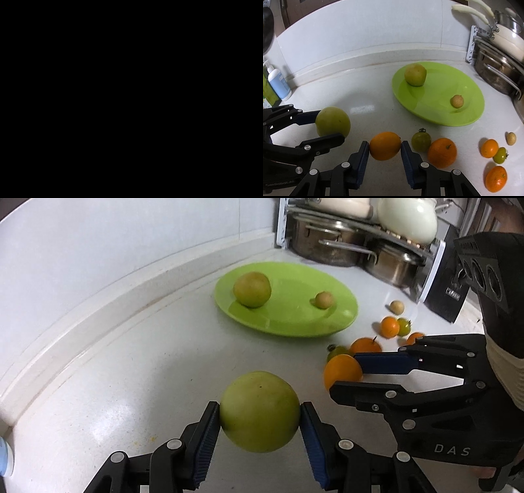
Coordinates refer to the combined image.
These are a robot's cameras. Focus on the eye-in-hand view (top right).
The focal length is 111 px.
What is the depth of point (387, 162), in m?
0.148
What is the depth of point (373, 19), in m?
0.238
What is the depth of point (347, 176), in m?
0.068
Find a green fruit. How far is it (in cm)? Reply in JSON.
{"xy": [333, 120], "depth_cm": 12.2}
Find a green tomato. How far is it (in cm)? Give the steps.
Position in the image: (421, 140)
Edges: (413, 149), (429, 134)
Span in the image = sqrt((429 - 413)^2 + (149 - 134)^2) = 22 px
Actual span ≈ 2.9 cm
Depth = focal length * actual span / span in the image = 111 * 2.9 / 22 = 14.6 cm
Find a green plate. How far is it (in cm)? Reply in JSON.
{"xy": [437, 114], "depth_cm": 17.6}
